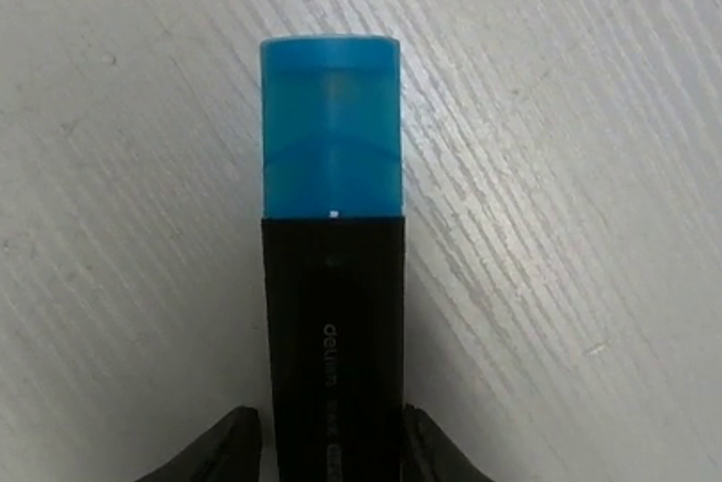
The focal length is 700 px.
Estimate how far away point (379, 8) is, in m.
0.14
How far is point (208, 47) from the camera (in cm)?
13.6
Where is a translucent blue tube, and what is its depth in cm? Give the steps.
Location: (331, 88)
Opposite edges: (331, 38), (333, 217)
Span in pixels = sqrt((333 - 331)^2 + (217 - 38)^2) = 179 px
Actual span: about 3.1 cm
Depth = focal length * actual span / span in pixels = 700 * 3.1 / 179 = 12.1 cm
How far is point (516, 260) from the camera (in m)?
0.14
